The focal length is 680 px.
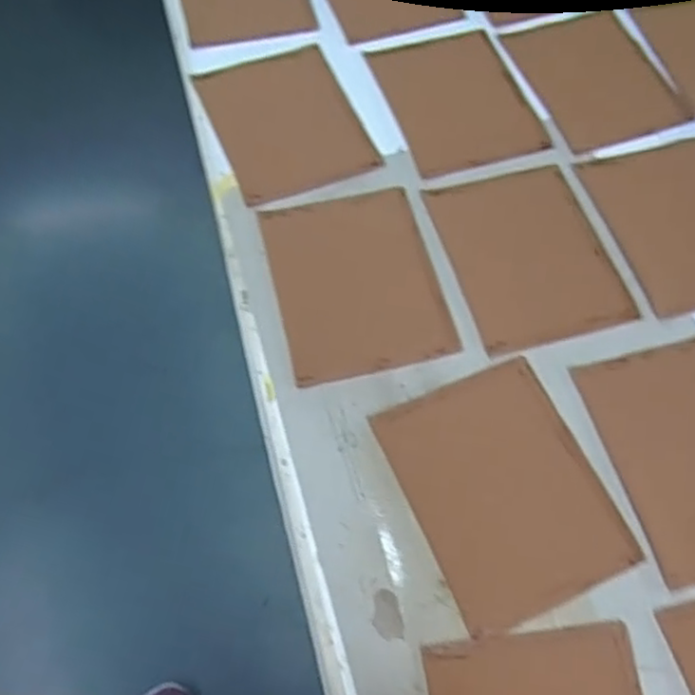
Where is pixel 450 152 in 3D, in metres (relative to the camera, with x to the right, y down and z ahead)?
(0.102, -0.193, 0.676)

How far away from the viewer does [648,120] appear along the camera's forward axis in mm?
736

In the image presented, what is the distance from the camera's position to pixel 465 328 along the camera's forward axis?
582 millimetres

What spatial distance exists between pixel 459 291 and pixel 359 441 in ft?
0.529

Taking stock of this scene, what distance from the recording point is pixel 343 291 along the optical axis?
1.923 feet

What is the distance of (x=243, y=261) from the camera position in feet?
2.015

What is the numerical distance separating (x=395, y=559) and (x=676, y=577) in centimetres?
20.3

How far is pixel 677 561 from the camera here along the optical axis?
497 mm

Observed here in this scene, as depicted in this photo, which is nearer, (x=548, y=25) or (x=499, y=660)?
(x=499, y=660)

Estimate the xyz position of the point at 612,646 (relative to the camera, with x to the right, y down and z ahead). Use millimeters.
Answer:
(183, 206, 472)

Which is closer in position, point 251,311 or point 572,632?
point 572,632

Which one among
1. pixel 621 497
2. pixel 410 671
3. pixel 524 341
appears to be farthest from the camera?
pixel 524 341

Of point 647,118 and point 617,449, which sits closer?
point 617,449

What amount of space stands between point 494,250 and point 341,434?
22.1 cm

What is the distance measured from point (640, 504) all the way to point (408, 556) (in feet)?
0.596

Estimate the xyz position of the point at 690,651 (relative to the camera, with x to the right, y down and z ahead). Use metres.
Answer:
(0.236, 0.209, 0.469)

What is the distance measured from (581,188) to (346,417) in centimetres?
32.9

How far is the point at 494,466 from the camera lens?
0.543 meters

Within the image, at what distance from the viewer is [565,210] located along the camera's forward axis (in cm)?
63.9

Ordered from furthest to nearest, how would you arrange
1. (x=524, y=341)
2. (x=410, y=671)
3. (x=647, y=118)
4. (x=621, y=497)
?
(x=647, y=118) → (x=524, y=341) → (x=621, y=497) → (x=410, y=671)

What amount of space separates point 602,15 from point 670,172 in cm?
23.2

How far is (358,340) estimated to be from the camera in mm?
575

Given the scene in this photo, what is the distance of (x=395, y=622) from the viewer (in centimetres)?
48.0
